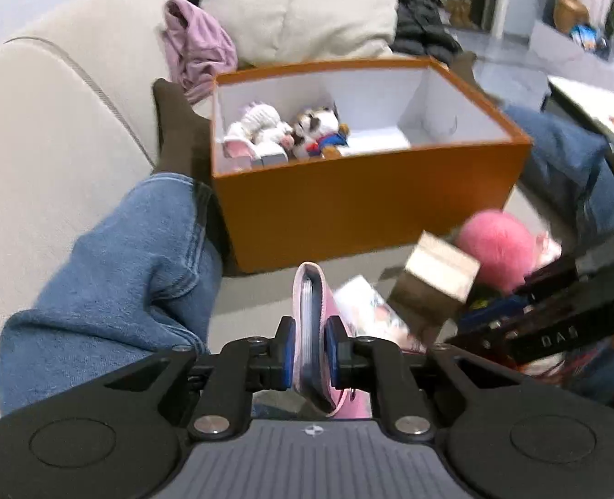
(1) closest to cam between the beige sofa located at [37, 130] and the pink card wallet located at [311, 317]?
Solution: the pink card wallet
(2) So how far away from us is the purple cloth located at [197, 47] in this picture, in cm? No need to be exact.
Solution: approximately 51 centimetres
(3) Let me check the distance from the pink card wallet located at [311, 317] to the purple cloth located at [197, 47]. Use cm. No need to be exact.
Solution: approximately 58 centimetres
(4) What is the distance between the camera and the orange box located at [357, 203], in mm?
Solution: approximately 281 millimetres
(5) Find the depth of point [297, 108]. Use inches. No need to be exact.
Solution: approximately 16 inches
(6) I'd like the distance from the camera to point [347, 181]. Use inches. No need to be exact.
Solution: approximately 10 inches
